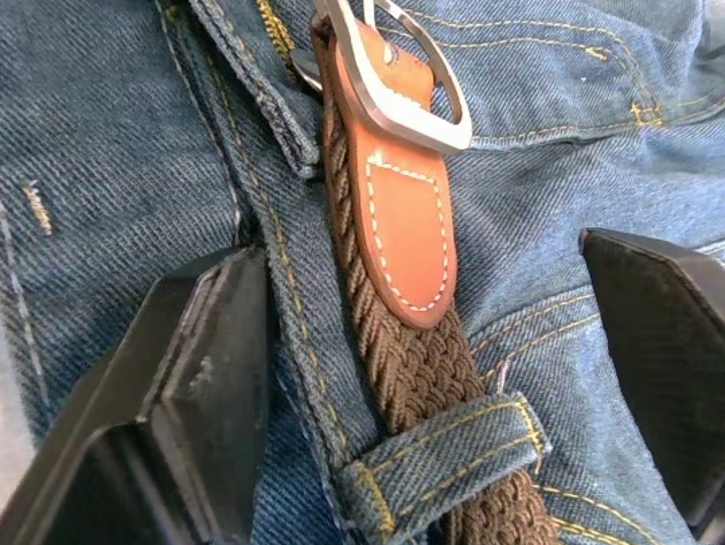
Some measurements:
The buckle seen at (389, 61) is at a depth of 4 inches.
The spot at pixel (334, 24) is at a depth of 4 inches.
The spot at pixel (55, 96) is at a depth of 4 inches.
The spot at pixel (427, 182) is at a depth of 4 inches.
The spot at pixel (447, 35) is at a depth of 6 inches.
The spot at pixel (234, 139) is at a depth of 4 inches.
